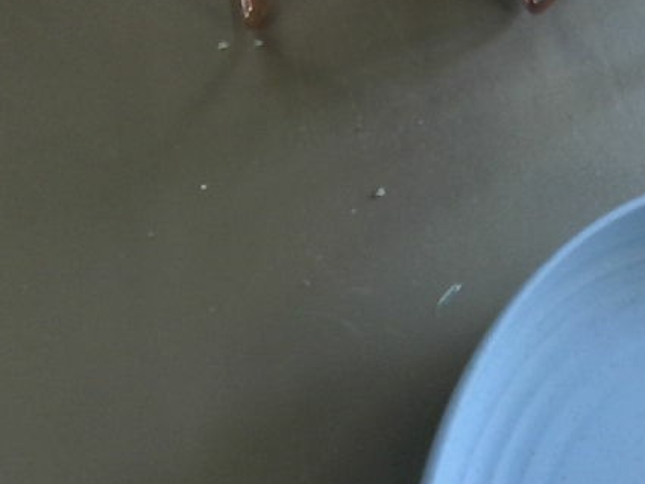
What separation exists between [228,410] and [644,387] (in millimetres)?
119

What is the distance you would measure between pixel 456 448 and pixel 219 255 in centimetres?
7.9

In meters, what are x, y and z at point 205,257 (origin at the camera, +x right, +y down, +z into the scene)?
(-0.031, 0.004, 0.187)

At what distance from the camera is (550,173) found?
0.212 meters

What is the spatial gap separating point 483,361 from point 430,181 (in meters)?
0.055

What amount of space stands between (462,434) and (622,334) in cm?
6.0

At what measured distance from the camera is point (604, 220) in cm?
18.5

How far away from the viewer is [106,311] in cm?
17.9

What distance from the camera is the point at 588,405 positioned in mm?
195

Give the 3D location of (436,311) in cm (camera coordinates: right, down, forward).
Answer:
(3.2, 2.0, 19.6)

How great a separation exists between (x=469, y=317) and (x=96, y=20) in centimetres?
13.0

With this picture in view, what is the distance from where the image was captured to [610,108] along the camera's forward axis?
0.222 m

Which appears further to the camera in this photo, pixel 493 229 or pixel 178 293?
pixel 493 229

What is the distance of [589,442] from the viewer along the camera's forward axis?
0.633 ft

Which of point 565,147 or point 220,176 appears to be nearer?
point 220,176

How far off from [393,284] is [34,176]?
0.320ft

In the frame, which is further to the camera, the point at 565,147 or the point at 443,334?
the point at 565,147

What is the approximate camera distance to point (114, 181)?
18.6cm

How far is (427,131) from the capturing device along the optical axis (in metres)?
0.207

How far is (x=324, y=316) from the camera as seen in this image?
189 mm

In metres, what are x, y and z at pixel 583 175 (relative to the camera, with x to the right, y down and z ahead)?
(0.080, -0.021, 0.215)
